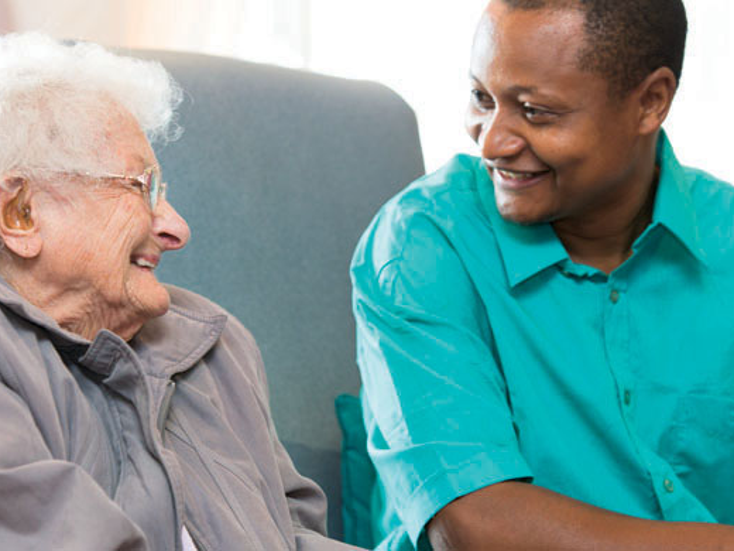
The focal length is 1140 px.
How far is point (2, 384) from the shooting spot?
1.06m

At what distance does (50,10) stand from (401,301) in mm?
1329

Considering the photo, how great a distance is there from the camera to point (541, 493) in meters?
1.33

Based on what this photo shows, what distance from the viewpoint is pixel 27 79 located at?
4.09 ft

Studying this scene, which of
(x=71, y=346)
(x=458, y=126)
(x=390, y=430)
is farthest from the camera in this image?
(x=458, y=126)

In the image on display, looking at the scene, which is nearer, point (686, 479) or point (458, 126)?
point (686, 479)

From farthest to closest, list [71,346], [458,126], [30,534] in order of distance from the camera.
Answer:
[458,126] > [71,346] > [30,534]

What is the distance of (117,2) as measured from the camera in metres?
2.50

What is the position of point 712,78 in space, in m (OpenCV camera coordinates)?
(0.92, -0.52, 3.05)

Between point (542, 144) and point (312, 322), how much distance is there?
0.55 meters

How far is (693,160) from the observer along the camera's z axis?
308cm

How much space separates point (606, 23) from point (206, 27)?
134 centimetres

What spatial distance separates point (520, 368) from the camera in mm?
1497

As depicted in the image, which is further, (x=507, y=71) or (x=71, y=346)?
(x=507, y=71)

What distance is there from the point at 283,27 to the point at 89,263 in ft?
5.00

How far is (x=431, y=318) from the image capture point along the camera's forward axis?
1436 mm

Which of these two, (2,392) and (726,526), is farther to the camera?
(726,526)

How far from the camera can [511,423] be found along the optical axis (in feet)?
4.71

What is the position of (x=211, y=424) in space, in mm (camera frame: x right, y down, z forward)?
(-177, 169, 1293)

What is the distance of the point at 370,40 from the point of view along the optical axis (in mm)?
2784

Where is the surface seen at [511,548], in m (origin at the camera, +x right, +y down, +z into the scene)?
(0.17, 0.31, 1.31)

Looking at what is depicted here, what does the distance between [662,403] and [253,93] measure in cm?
82

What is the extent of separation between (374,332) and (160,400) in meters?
0.34
